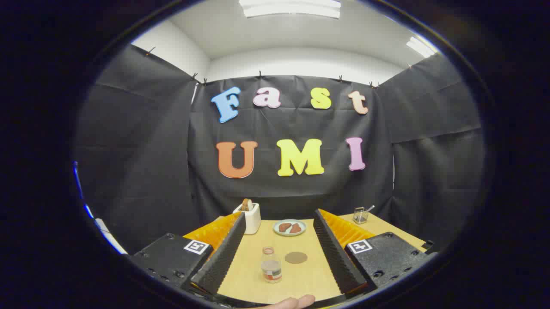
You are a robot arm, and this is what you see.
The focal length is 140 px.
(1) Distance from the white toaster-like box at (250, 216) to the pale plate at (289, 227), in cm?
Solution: 23.2 centimeters
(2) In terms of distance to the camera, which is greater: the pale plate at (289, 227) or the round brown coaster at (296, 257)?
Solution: The pale plate
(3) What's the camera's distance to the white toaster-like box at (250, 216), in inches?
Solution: 26.6 inches
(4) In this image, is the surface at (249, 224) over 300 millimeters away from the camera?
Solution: Yep
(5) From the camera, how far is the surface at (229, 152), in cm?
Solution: 99.2 centimeters
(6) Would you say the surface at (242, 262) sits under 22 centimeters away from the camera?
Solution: Nope
